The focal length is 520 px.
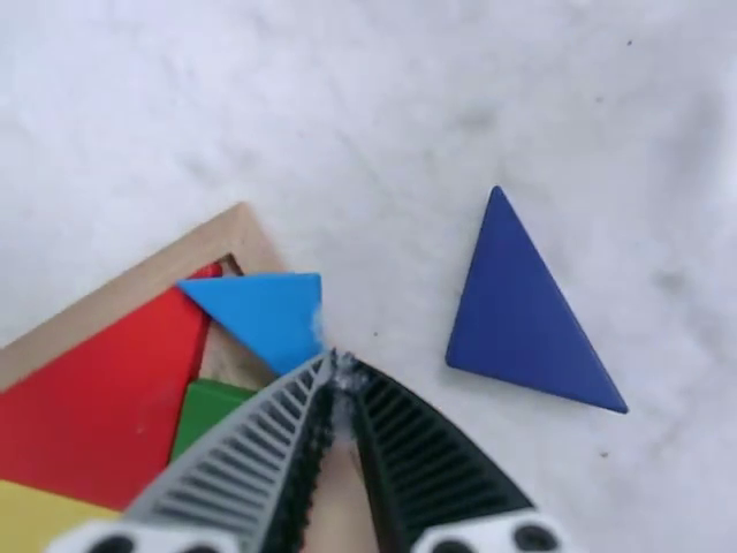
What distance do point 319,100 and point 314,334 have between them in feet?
0.203

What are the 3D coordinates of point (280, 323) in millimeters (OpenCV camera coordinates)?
(-22, 11, 132)

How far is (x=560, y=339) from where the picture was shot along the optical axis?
0.420 feet

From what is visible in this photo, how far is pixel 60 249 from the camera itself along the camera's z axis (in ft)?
0.468

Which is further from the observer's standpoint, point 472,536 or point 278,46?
point 278,46

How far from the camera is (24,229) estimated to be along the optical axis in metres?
0.143

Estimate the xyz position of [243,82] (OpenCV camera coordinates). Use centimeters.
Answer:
(-3.3, -5.2, 14.0)

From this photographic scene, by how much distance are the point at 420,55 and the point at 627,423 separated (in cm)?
11.0

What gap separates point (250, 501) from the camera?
0.275ft

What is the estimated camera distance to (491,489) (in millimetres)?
86

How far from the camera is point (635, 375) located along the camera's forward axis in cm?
13.6

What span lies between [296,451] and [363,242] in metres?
0.061

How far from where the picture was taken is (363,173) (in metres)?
0.139

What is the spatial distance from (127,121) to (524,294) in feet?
0.375

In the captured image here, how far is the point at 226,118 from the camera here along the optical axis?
140 mm

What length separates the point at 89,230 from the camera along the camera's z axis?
14.2 cm

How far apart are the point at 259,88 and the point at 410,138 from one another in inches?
1.68

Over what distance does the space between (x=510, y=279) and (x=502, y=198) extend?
0.020m

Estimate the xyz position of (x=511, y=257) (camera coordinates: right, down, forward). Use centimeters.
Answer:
(3.6, -0.5, 12.9)

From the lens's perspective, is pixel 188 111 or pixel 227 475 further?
pixel 188 111
